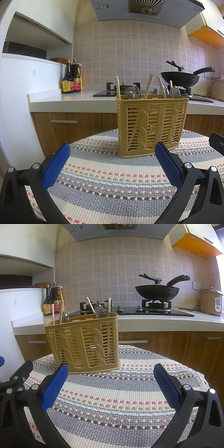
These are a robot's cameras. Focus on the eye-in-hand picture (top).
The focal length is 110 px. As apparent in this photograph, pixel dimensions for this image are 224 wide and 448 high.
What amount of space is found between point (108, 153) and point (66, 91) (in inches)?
25.15

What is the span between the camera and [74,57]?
3.003ft

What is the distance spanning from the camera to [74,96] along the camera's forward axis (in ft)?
1.751

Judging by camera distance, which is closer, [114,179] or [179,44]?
[114,179]

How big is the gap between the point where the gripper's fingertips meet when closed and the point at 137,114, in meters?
0.106

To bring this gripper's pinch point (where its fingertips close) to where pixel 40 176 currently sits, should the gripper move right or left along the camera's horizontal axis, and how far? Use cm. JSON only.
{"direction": "left", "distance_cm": 5.1}

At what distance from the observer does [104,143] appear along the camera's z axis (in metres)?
0.317

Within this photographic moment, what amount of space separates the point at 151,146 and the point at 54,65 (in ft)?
2.584

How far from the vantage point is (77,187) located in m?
0.161

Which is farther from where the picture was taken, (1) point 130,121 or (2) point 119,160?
(2) point 119,160

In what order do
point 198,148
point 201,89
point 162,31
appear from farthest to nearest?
point 201,89 → point 162,31 → point 198,148

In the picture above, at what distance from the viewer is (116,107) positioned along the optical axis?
39.8cm

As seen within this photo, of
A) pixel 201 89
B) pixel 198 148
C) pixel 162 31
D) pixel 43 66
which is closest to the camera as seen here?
pixel 198 148

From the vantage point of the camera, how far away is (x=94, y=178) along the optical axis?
0.187 metres

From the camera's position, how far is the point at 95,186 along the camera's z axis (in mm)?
168

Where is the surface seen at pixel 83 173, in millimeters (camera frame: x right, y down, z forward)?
(-63, 135, 201)

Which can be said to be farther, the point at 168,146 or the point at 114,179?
the point at 168,146

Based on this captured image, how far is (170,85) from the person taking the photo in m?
0.283

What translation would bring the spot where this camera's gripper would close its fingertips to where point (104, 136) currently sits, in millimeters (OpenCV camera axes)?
(-25, 46, 226)

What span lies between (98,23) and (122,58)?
1.581 feet

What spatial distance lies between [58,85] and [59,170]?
0.800 meters

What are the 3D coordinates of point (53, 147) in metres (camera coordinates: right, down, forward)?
(-0.327, 0.197, 0.508)

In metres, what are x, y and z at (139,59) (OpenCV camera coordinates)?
(0.256, -0.493, 0.877)

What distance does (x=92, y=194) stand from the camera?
148mm

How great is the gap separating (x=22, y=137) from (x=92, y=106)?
40.5cm

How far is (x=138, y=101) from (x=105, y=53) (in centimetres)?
87.0

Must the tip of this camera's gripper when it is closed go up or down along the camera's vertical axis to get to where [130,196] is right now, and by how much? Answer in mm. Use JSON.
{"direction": "down", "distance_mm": 111}
